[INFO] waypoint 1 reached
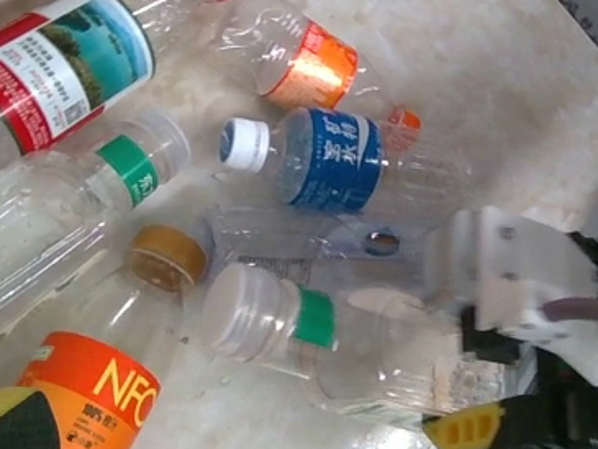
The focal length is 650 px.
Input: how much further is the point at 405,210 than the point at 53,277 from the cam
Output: 12.6 cm.
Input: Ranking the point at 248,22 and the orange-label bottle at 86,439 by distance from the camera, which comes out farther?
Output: The point at 248,22.
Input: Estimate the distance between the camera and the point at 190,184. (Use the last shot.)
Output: 40.1 cm.
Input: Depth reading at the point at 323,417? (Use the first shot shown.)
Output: 38.3 cm.
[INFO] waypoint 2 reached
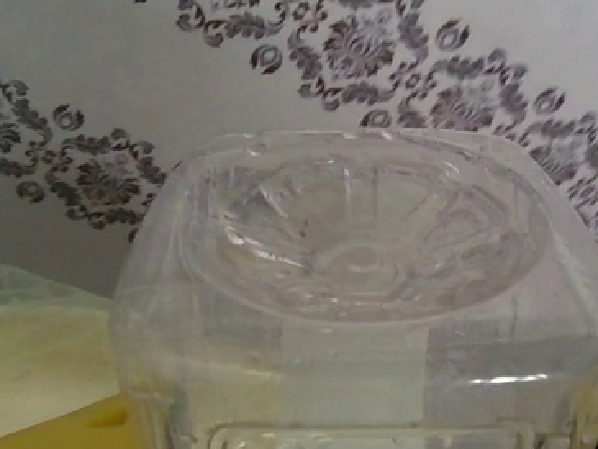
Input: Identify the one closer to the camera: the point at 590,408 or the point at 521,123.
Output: The point at 590,408.
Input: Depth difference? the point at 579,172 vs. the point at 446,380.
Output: 24.6 cm.
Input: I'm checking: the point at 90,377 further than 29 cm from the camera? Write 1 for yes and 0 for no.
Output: 0
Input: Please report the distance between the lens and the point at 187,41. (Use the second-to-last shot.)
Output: 42.1 cm.
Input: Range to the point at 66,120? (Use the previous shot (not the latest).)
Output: 33.7 cm.
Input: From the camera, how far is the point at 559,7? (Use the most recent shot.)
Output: 25.6 cm.
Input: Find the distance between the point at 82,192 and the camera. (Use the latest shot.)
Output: 34.2 cm.
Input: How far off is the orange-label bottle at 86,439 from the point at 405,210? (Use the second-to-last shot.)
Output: 25.0 cm.
